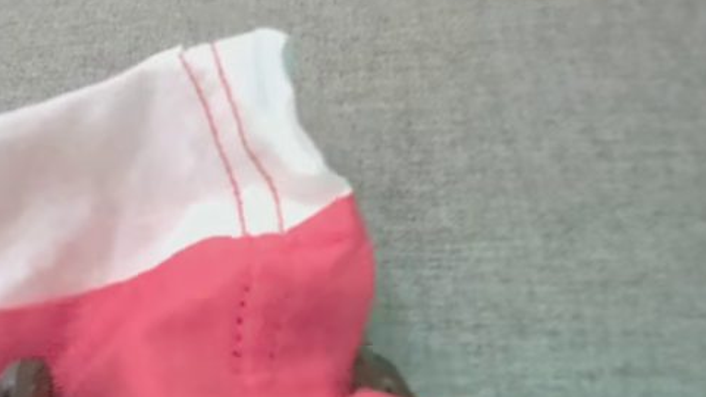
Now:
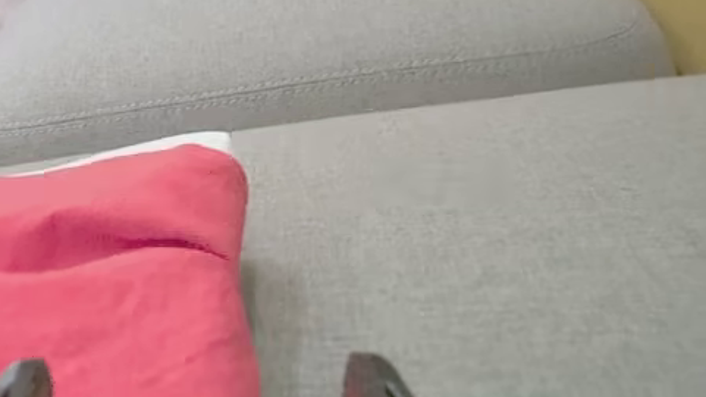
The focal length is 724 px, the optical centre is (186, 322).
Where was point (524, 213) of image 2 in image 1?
out of view
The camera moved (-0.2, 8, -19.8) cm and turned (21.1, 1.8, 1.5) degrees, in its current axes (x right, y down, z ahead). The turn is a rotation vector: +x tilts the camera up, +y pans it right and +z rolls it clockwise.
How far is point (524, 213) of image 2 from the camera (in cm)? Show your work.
In image 1: out of view, so can't triangulate
Depth by eye ≈ 26.3 cm
